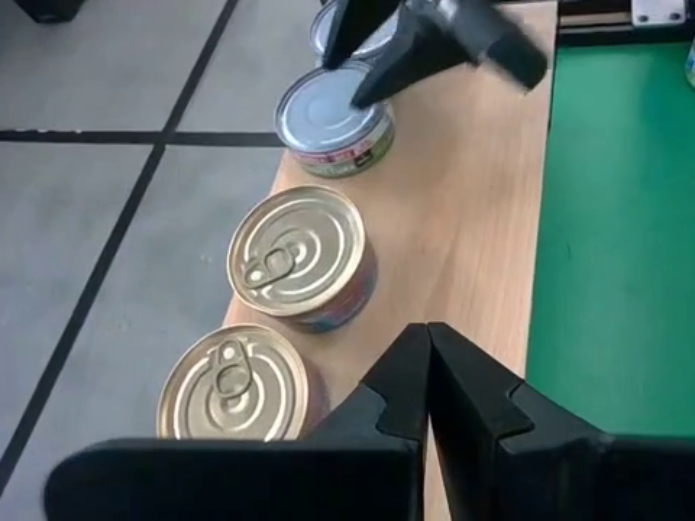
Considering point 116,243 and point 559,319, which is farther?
point 116,243

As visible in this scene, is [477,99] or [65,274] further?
[65,274]

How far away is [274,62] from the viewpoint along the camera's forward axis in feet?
6.306

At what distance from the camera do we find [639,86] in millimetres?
465

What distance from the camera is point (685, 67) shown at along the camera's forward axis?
0.451 m

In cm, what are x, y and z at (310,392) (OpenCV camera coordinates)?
(-1.8, 6.9, 24.4)

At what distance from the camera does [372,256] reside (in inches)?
11.23

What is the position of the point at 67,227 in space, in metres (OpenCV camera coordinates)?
(-1.054, -0.123, 1.866)

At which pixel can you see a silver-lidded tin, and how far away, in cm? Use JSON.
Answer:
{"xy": [335, 117], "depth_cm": 31.7}

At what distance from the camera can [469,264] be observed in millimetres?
282

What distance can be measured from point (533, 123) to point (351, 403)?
297 mm

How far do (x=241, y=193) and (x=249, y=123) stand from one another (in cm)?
31.6

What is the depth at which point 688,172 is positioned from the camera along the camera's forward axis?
40.7cm

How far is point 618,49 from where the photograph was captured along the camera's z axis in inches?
19.42

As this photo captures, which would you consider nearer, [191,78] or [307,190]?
[307,190]

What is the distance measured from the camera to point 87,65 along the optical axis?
2.343 meters

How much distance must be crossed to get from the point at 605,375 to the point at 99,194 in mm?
1956

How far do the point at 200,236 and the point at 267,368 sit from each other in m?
1.460
